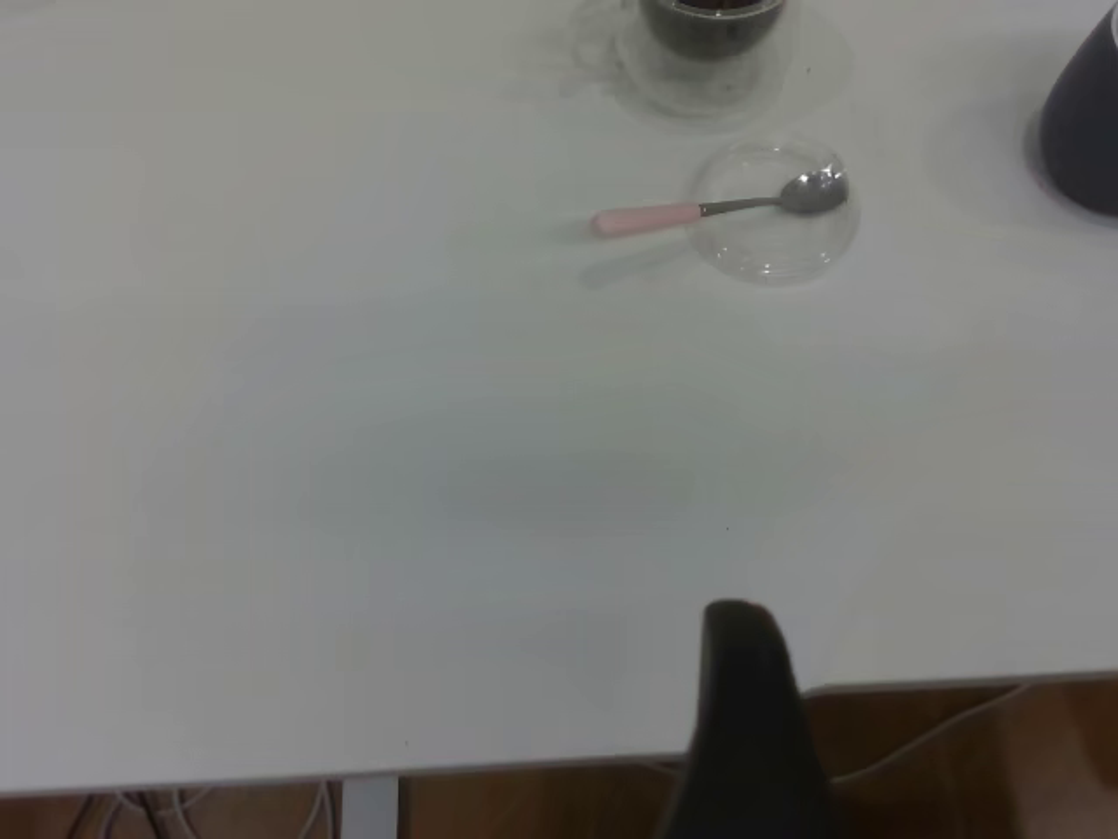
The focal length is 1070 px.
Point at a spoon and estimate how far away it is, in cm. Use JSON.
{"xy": [821, 191], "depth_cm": 56.5}
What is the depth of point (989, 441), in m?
0.509
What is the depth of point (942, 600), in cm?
47.7
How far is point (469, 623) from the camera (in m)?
0.474
